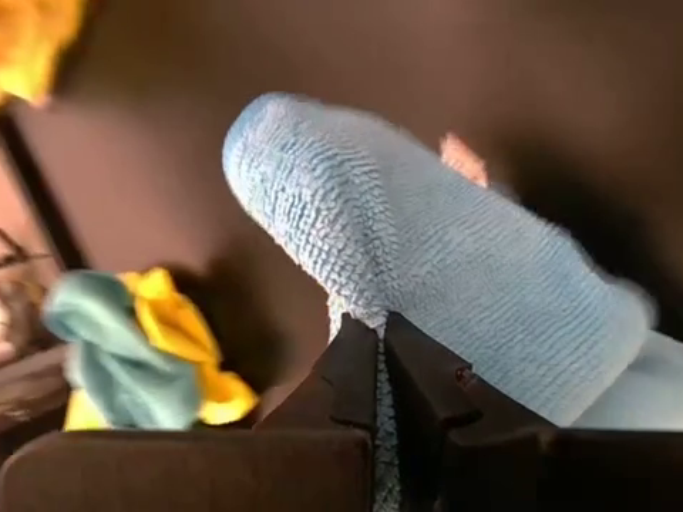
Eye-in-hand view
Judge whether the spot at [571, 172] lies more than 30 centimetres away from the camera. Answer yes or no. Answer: No.
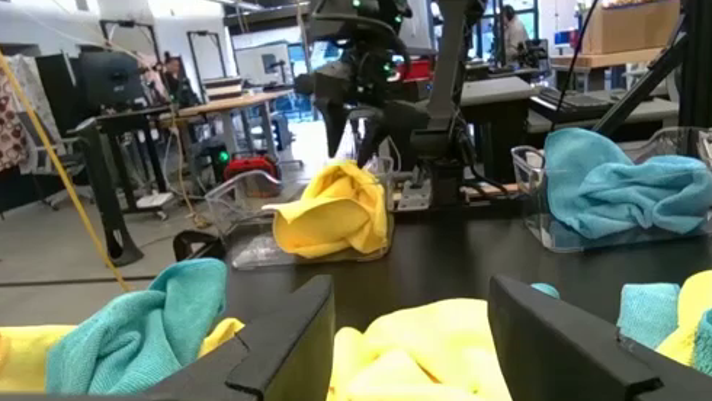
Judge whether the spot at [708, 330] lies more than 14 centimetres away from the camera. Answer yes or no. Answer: Yes.
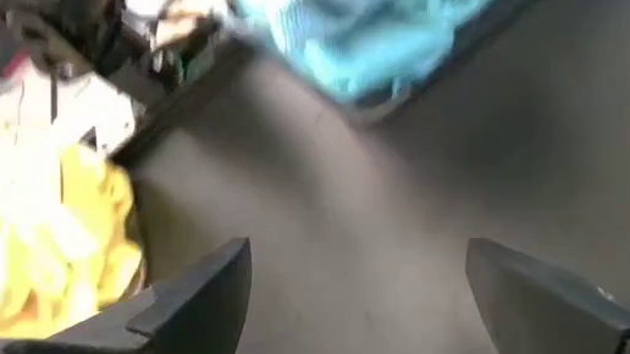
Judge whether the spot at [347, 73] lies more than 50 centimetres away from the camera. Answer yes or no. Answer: No.
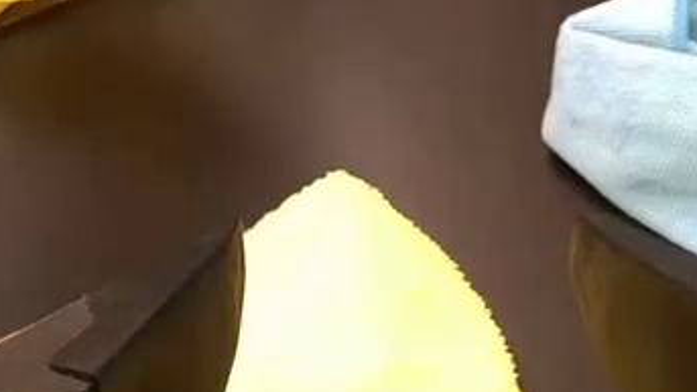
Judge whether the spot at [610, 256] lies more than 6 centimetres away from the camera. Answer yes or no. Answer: Yes.
